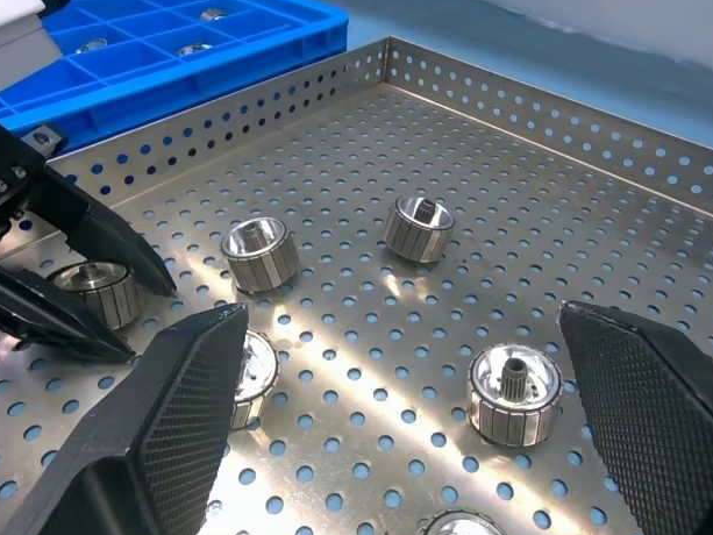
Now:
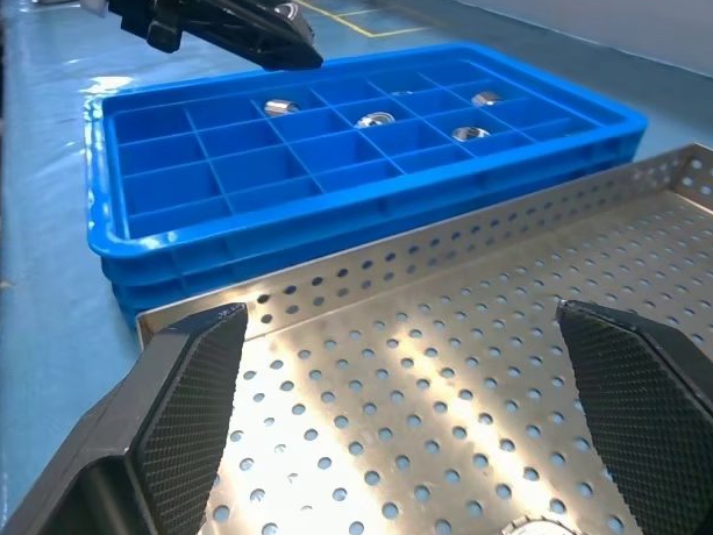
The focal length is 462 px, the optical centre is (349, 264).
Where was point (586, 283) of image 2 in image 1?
[304, 166]
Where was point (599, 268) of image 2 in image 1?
[317, 152]
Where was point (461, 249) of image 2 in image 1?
[181, 154]
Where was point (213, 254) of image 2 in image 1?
out of view
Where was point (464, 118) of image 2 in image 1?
[189, 35]
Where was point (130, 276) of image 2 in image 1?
out of view
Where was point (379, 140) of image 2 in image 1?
[91, 63]
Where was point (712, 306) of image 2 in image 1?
[404, 166]
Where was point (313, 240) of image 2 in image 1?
hidden
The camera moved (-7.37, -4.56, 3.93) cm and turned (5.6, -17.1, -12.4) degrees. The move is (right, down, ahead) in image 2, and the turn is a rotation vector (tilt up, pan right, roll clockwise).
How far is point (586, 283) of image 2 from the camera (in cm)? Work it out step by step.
Same point in image 1: (304, 166)
Lens distortion: small
With the camera's turn undone = (304, 166) rotated by (-5.6, 17.1, 12.4) degrees = (460, 218)
Shift in x = 460 - 586 = -126 px
Pixels from centre = 460 - 349 = 111 px
Depth = (focal length · move right - pixels from centre · move ahead) / shift = (462 · (-7.37) - 111 · 3.93) / (-126) = (-3404.94 - 436.23) / (-126) = -3841.17 / (-126) = 30.5 cm
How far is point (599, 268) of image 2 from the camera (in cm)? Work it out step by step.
Same point in image 1: (317, 152)
Lens distortion: small
With the camera's turn undone = (317, 152) rotated by (-5.6, 17.1, 12.4) degrees = (476, 207)
Shift in x = 476 - 599 = -123 px
Pixels from centre = 476 - 349 = 127 px
Depth = (focal length · move right - pixels from centre · move ahead) / shift = (462 · (-7.37) - 127 · 3.93) / (-123) = (-3404.94 - 499.11) / (-123) = -3904.05 / (-123) = 31.7 cm
